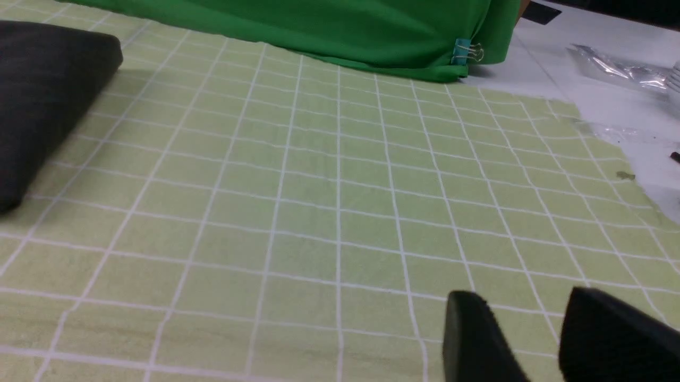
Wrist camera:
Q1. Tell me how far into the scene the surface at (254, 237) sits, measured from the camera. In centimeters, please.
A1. It's roughly 32.9 centimeters from the lens.

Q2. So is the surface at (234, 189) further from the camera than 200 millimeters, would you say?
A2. yes

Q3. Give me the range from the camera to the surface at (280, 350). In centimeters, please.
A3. Roughly 26.2 centimeters.

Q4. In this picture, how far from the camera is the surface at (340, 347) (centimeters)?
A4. Maybe 27.1 centimeters.

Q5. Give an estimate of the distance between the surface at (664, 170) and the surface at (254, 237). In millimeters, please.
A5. 485 millimeters or so.

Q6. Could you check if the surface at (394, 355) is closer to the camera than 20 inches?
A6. yes

